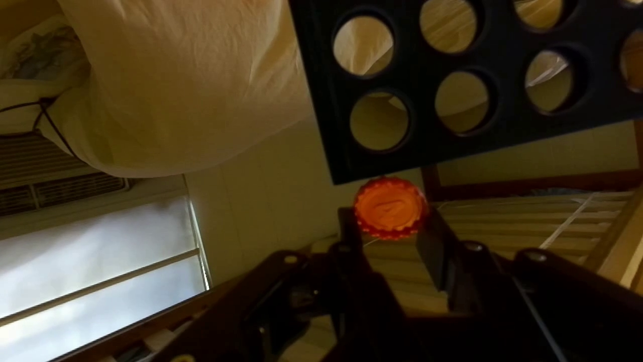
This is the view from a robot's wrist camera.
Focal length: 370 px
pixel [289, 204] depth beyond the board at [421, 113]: 1.40 m
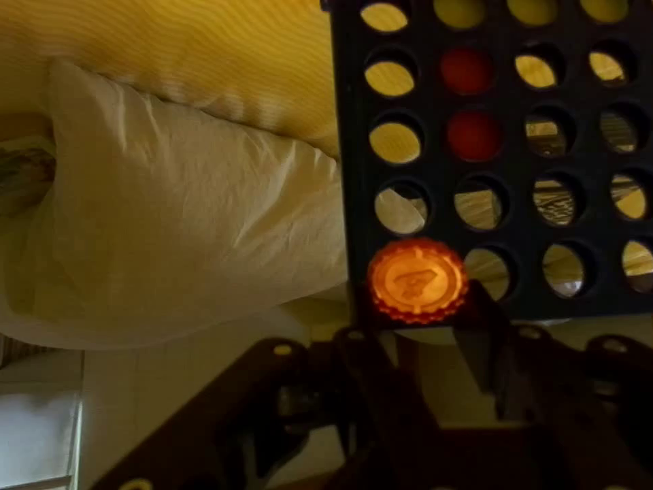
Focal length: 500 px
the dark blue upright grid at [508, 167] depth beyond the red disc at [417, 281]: 0.07 m
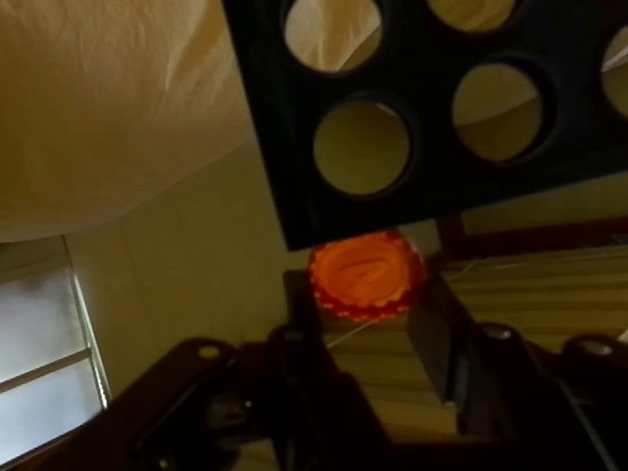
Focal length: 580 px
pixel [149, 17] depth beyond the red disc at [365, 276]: 0.24 m
